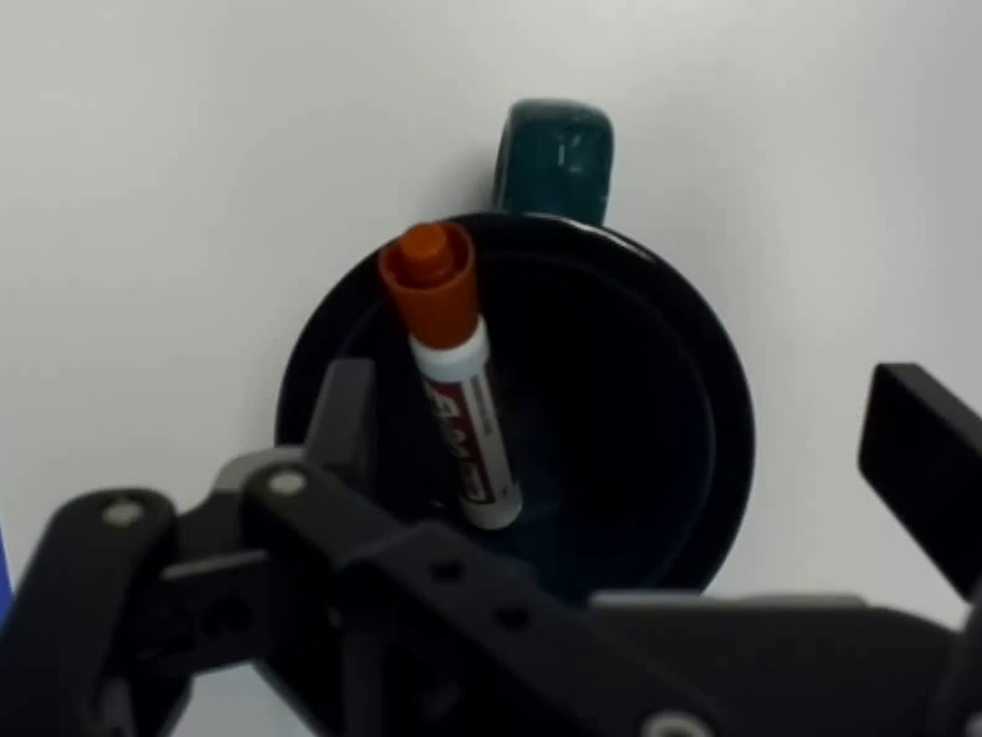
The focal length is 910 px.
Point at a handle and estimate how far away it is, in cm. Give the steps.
Position in the image: (556, 156)
Edge pixels: (499, 150), (612, 167)
Apparent size = sqrt((612 - 499)**2 + (167 - 150)**2) = 114 px
Physical size ~ 2.7 cm
Distance = focal length * physical size / apparent size = 910 * 2.7 / 114 = 21.6 cm
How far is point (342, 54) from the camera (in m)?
0.28
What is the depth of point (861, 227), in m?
0.28
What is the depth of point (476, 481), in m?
0.23
